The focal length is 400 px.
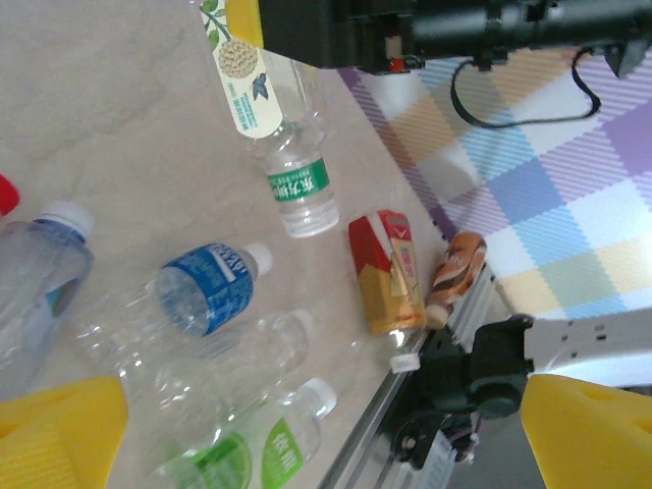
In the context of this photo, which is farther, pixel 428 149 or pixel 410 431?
pixel 428 149

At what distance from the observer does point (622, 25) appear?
17.7 centimetres

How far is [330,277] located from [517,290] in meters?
0.440

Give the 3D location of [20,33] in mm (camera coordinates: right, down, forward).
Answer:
(-247, -176, 328)

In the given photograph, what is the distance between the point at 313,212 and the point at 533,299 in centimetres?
60.9

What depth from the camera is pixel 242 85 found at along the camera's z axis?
22.6 cm

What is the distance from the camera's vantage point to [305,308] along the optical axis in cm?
42.3

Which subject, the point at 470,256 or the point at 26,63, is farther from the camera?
the point at 470,256

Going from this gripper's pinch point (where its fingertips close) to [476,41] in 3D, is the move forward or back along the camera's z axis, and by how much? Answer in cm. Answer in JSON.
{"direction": "forward", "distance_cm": 9.8}

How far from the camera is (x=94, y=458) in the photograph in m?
0.081

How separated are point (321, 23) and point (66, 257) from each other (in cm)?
21.0

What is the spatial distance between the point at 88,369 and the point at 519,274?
2.220 feet

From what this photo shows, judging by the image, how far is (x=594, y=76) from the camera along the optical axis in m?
0.527

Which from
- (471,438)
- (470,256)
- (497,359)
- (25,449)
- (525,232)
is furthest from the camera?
(525,232)

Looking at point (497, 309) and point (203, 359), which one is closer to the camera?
point (203, 359)

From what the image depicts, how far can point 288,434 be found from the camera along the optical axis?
0.298m

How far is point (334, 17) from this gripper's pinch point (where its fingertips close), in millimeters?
161

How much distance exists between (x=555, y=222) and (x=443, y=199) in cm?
18.2

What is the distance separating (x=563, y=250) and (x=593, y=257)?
1.67 inches

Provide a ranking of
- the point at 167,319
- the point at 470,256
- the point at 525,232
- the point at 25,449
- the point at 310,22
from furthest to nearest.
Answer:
1. the point at 525,232
2. the point at 470,256
3. the point at 167,319
4. the point at 310,22
5. the point at 25,449

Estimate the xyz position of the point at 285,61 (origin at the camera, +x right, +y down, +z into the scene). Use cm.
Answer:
(-1.9, -10.3, 22.2)

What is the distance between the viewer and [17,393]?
236 mm

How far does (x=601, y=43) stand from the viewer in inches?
7.38

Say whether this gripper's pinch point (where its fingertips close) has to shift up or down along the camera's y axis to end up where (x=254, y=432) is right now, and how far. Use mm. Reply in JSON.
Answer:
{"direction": "down", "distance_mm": 98}

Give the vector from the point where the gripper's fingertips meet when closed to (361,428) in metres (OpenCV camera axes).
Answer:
(0.042, 0.155, 0.322)

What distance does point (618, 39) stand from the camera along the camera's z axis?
183 millimetres

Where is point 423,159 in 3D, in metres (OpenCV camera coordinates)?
(0.182, -0.152, 0.706)
